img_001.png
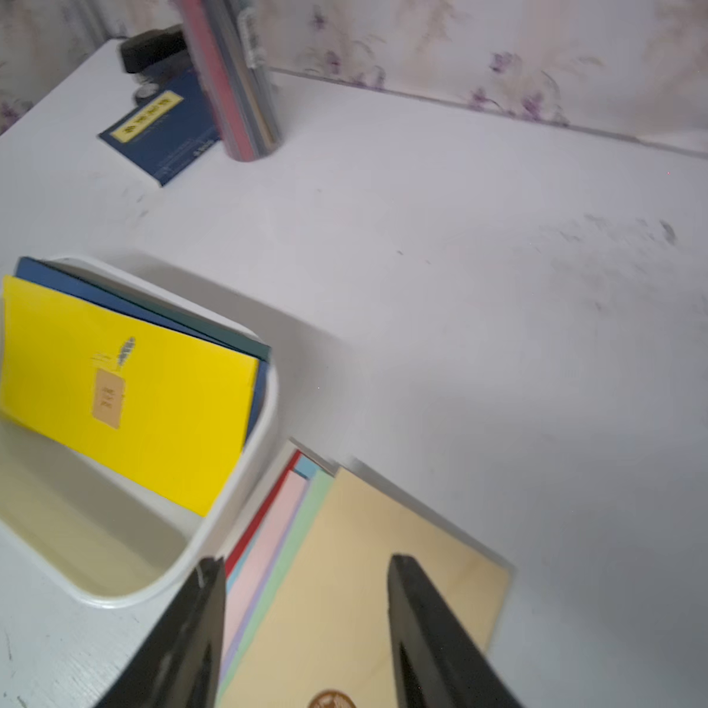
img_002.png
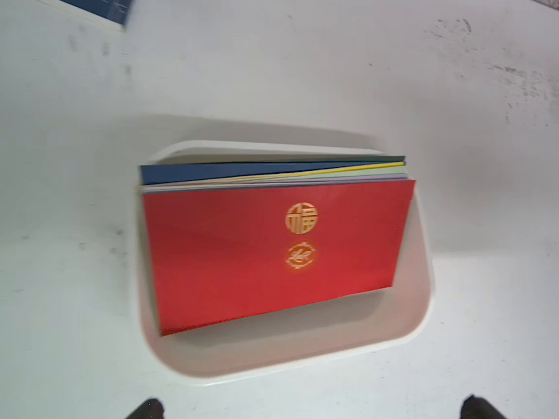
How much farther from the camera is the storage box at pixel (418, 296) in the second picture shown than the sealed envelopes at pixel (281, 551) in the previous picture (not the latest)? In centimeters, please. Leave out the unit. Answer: 6
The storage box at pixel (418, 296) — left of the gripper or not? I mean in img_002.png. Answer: No.
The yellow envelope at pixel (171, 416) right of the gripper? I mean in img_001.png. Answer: No.
